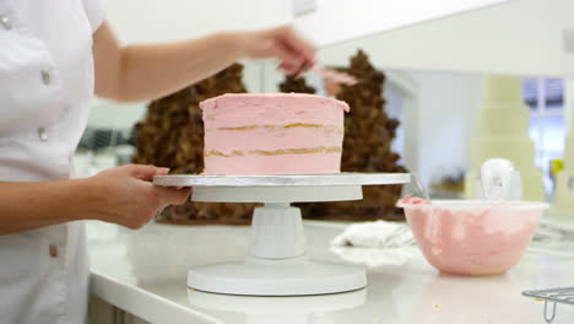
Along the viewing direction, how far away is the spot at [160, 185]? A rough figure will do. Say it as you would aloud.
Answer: One thousand one hundred sixty-one millimetres.
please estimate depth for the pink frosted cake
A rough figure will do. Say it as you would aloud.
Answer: One thousand one hundred eighty-one millimetres.
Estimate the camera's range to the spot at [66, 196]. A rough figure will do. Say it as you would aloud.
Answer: One thousand one hundred thirty millimetres.
